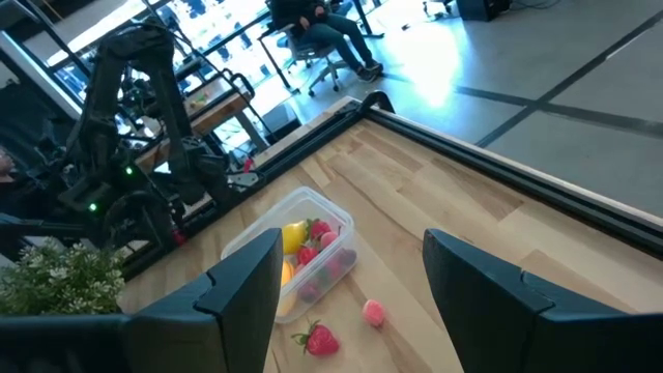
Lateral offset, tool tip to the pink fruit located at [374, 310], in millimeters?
right by 37
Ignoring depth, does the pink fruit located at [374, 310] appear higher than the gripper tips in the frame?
no
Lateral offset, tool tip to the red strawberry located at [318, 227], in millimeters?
left by 28
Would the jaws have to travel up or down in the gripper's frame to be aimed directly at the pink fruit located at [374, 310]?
down
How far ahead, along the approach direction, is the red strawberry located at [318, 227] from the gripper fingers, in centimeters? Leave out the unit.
35.0
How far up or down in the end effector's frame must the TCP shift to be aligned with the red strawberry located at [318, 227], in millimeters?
down by 174
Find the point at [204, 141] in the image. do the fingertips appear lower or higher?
lower
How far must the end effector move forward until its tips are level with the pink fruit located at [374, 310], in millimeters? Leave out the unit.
199
